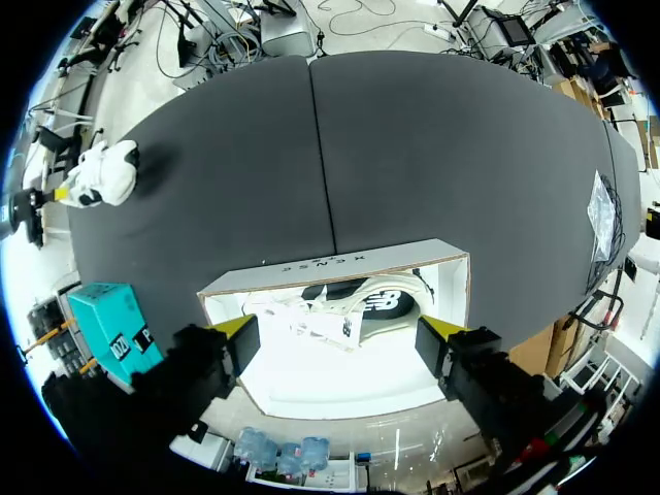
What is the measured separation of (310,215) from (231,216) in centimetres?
14.1

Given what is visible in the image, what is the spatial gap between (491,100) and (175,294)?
2.589ft

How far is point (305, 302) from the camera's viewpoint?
27.1cm

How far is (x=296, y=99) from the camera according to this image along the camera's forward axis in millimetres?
302

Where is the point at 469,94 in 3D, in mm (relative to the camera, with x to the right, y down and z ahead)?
(257, -282, 280)

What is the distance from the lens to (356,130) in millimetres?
309

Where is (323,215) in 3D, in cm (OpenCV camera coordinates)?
(-1.8, -4.3, 33.8)

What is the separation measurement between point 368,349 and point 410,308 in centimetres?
12.5

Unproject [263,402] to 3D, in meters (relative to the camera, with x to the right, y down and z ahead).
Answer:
(-0.145, 0.326, 0.338)

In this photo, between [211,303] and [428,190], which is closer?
[211,303]

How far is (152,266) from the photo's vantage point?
14.78 inches

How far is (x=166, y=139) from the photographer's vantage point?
318 millimetres

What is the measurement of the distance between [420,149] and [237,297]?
1.344 ft

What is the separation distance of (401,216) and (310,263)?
16.0cm

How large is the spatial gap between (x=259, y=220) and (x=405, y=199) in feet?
0.79

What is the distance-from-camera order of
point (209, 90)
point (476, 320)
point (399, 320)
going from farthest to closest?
point (476, 320) > point (209, 90) > point (399, 320)

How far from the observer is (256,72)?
0.29 metres

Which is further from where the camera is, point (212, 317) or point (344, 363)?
point (344, 363)

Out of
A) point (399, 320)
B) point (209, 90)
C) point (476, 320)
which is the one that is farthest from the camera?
point (476, 320)

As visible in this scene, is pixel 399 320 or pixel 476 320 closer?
pixel 399 320

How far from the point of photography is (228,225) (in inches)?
13.69

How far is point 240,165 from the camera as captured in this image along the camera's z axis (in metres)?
0.33

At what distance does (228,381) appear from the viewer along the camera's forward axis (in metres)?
0.07
